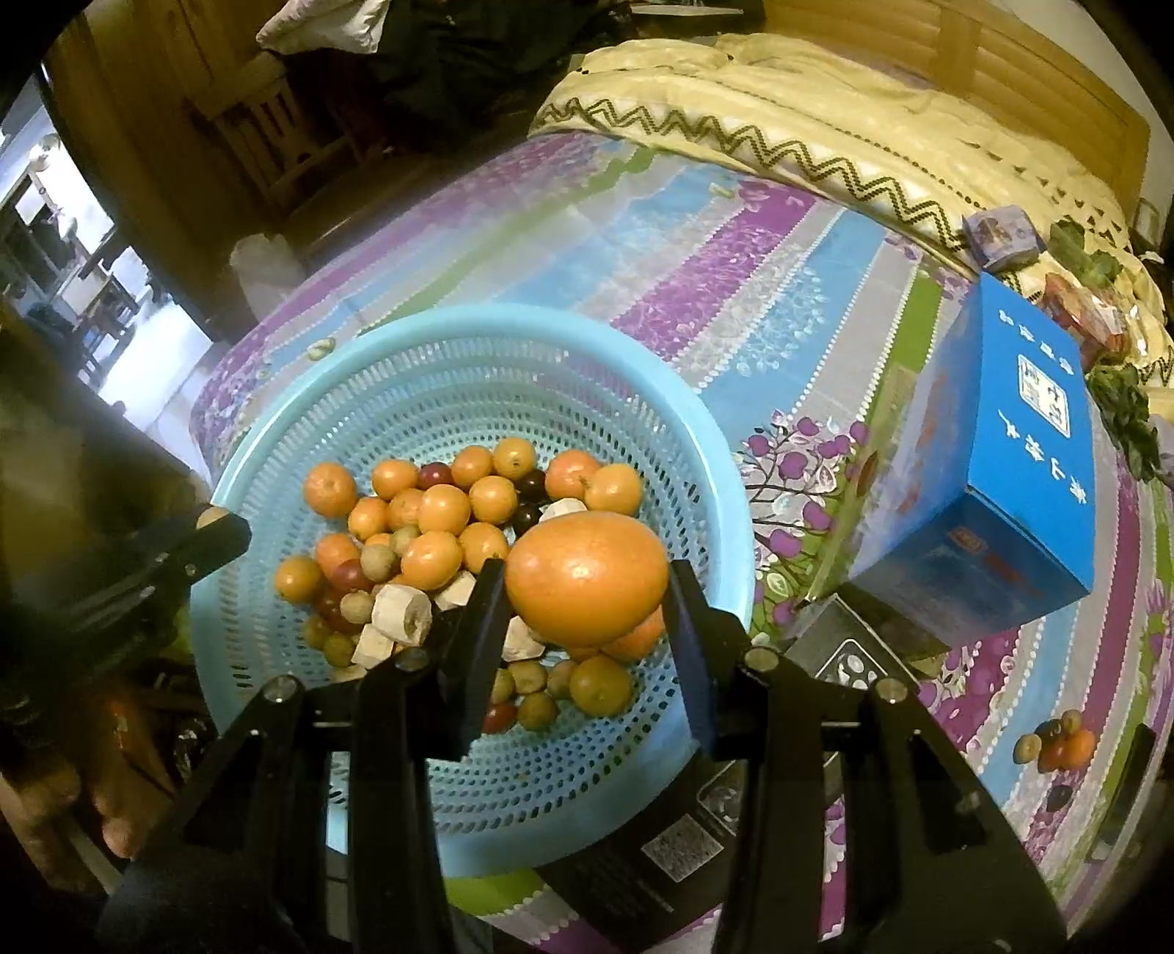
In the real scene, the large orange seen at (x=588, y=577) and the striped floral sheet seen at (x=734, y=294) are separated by 40cm, point to point.
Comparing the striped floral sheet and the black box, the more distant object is the striped floral sheet.
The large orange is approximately 4cm in width.
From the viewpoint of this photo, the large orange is 10cm away.
